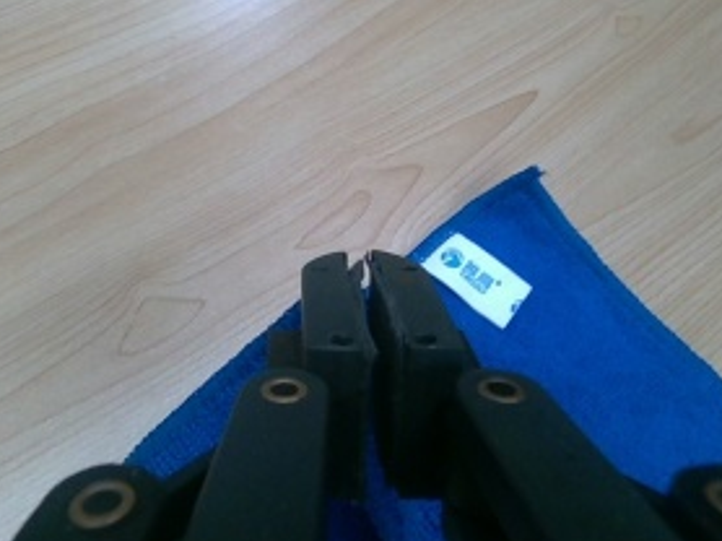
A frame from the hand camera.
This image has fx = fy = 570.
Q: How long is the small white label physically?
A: 3.4 centimetres
